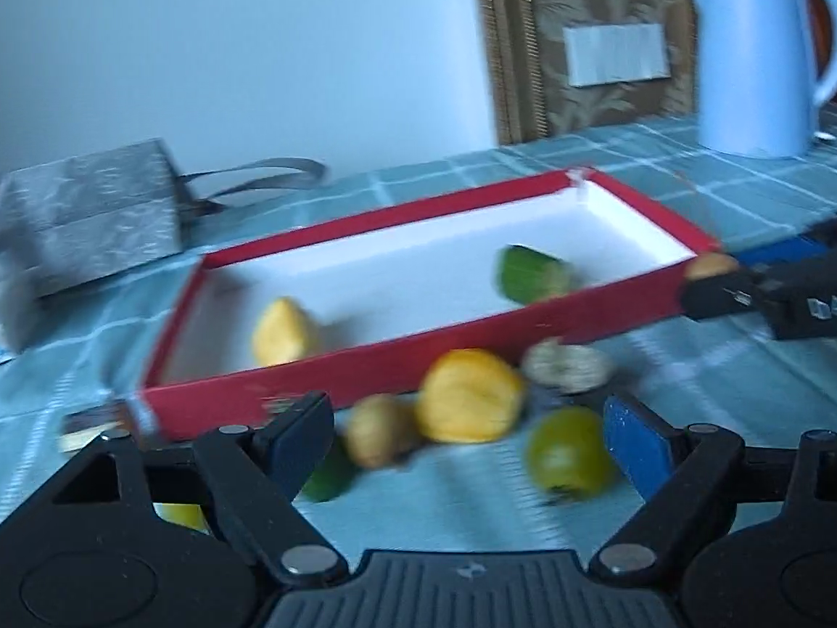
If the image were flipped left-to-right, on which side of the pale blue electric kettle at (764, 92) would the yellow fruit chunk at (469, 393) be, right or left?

right

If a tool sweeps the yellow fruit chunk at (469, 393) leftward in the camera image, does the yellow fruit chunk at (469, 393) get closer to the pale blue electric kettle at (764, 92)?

no

